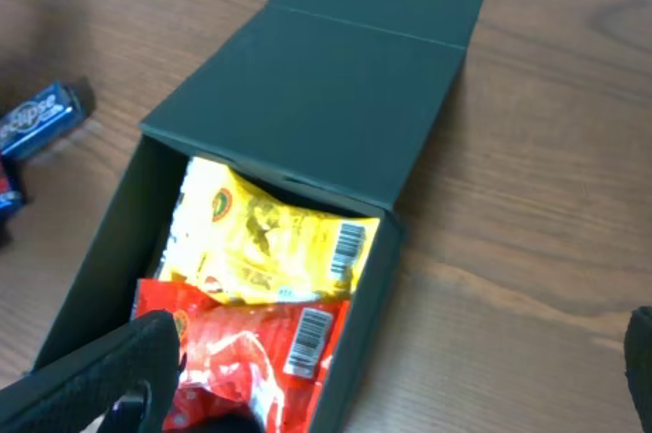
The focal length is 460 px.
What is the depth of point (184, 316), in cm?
33.0
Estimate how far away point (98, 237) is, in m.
0.32
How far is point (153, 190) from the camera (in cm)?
35.8
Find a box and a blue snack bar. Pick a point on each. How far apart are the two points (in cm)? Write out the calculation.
Box: at (306, 106), depth ≈ 35.0 cm
Blue snack bar: at (48, 115), depth ≈ 42.3 cm
Offset across the image ≈ 25.5 cm
Depth offset = 42.3 − 35.0 = 7.3 cm
Distance = √(offset across the image² + depth offset²) = √(25.5² + 7.3²) = 26.5 cm
